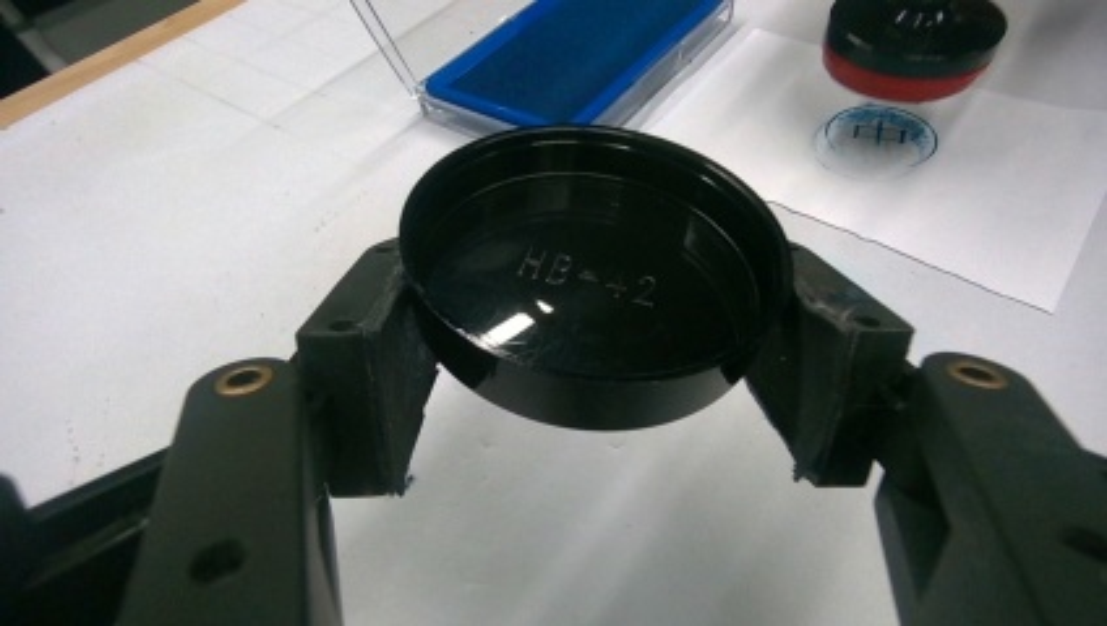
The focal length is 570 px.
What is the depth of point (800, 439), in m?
0.09
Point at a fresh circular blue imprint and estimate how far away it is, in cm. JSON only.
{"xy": [878, 134], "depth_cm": 21.7}
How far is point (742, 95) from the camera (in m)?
0.24
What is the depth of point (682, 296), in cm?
10.7
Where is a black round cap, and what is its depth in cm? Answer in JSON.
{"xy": [593, 306], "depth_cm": 10.5}
